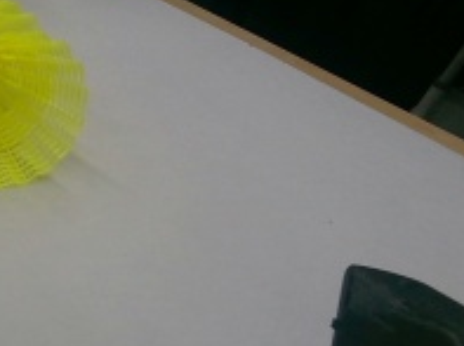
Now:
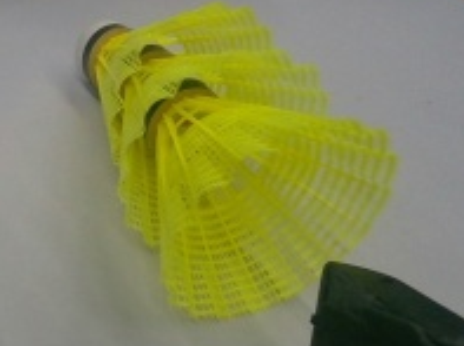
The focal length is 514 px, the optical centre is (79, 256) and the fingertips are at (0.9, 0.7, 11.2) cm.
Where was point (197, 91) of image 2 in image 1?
out of view
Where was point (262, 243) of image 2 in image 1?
[24, 143]
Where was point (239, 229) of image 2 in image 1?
[8, 135]
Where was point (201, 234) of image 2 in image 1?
out of view
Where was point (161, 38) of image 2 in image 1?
out of view
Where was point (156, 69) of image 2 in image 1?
out of view
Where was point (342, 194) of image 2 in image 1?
[66, 100]
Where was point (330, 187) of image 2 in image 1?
[59, 97]
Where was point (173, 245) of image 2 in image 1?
out of view
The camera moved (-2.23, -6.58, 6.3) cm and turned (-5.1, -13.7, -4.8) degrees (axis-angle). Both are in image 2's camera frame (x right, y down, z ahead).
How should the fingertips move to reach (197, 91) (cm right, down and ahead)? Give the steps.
Same point in image 1: out of view, so can't triangulate
Estimated depth ≈ 14.7 cm
Right of the camera = (x - centre x) * depth / focal length = (197 - 79) * 14.7 / 514 = 3.4 cm
Down from the camera = (y - centre y) * depth / focal length = (91 - 256) * 14.7 / 514 = -4.7 cm
Offset = (right, down, depth) - fingertips = (3.4, -4.7, 14.7) - (0.9, 0.7, 11.2) = (2.5, -5.4, 3.5) cm
Would the fingertips close on that exact spot? no
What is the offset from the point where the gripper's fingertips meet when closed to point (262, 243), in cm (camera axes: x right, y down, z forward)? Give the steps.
Same point in image 1: (24, 143)
Lens distortion: small
Without the rotation = (24, 143) rotated by (5.1, 13.7, 4.8) degrees = (160, 94)
Shift in y = 94 - 243 = -149 px
Pixels from centre = 94 - 256 = -162 px
Depth = (focal length * move down - pixels from centre * move ahead) / shift = (514 * (-6.58) - (-162) * 6.3) / (-149) = (-3382.12 - (-1020.6)) / (-149) = -2361.52 / (-149) = 15.8 cm
Right of the camera = (x - centre x) * depth / focal length = (262 - 79) * 15.8 / 514 = 5.6 cm
Down from the camera = (y - centre y) * depth / focal length = (243 - 256) * 15.8 / 514 = -0.4 cm
Offset = (right, down, depth) - fingertips = (5.6, -0.4, 15.8) - (0.9, 0.7, 11.2) = (4.7, -1.1, 4.6) cm
Would the fingertips close on that exact spot? no
